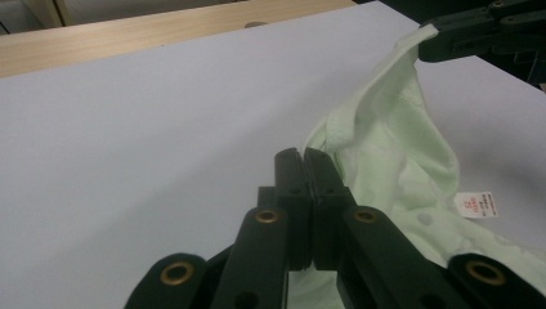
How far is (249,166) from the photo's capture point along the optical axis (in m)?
0.204

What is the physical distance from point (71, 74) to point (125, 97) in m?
0.052

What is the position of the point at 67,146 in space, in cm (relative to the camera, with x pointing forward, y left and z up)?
(18.5, 13.8, 0.6)

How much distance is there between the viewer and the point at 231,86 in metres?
0.259

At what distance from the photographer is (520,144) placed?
293mm

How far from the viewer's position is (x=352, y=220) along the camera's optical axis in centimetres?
6.9

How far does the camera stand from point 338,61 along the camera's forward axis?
328 mm

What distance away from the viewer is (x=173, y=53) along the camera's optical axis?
274 mm

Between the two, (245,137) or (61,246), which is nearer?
(61,246)

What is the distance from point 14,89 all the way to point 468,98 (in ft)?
1.462

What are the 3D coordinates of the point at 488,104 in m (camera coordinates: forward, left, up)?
(0.334, -0.259, 0.060)

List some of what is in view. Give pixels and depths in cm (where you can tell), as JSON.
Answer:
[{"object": "cloth", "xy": [399, 148]}, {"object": "small white label", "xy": [480, 204], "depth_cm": 22.2}]

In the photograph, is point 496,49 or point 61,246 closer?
point 61,246

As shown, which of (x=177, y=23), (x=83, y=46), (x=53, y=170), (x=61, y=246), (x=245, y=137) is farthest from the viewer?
(x=177, y=23)

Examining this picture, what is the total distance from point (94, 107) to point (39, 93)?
0.139 feet

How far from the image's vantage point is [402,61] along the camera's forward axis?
0.570 ft

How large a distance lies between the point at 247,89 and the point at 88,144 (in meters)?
0.136

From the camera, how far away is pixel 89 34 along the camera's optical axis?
303mm
